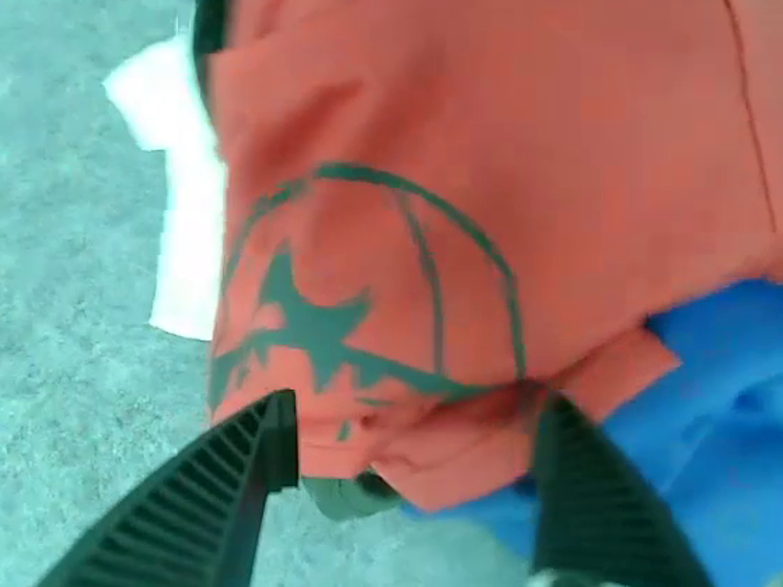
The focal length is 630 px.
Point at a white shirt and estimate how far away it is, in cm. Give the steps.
Location: (182, 217)
Edges: (148, 46), (207, 341)
Size in the image = √((207 − 148)² + (341 − 46)²) = 301 px
Physical size ≈ 13.0 cm
Depth = focal length × physical size / size in the image = 630 × 13.0 / 301 = 27.2 cm
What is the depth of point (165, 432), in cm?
27.8
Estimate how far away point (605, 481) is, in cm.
10.0
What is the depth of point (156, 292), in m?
0.277
